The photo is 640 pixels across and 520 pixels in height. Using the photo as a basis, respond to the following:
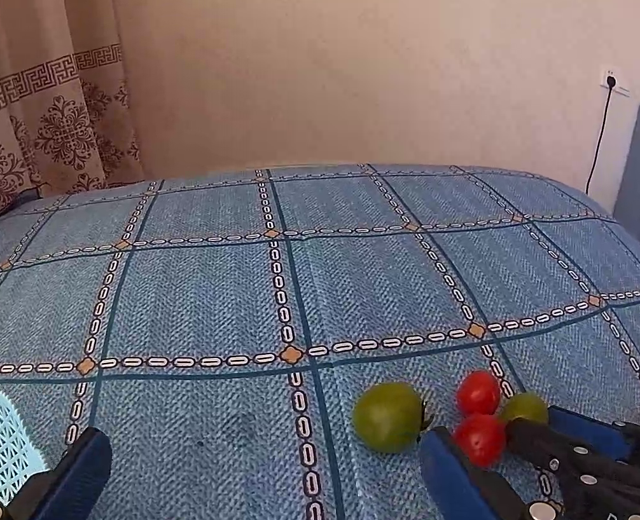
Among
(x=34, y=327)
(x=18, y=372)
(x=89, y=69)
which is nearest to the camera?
(x=18, y=372)

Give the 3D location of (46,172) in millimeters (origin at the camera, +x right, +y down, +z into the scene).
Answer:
(-481, -181, 571)

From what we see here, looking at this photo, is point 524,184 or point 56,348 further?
point 524,184

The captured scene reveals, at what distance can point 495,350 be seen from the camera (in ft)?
0.765

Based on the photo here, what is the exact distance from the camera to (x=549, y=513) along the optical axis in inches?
2.47

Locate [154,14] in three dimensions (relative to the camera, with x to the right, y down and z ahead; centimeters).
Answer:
(-37.5, -64.0, 78.2)

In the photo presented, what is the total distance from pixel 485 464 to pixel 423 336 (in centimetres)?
9.8

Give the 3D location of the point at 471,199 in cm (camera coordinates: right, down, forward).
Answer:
(16.6, -6.9, 40.5)

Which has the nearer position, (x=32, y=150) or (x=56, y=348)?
(x=56, y=348)

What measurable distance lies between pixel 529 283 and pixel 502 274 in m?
0.024

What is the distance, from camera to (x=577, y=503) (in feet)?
0.300

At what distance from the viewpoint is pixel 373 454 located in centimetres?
17.4

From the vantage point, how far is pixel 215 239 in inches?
12.43

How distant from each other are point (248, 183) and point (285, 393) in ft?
0.911

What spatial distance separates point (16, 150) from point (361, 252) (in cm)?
49.4

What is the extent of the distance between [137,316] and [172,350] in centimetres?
4.0

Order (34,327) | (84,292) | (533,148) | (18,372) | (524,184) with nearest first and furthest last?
(18,372)
(34,327)
(84,292)
(524,184)
(533,148)

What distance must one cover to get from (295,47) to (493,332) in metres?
0.890

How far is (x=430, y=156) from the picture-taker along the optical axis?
108.9cm

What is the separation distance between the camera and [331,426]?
0.187 m

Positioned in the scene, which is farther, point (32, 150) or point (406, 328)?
point (32, 150)

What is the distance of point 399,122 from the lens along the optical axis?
1026 millimetres

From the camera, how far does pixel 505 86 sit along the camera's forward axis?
984mm
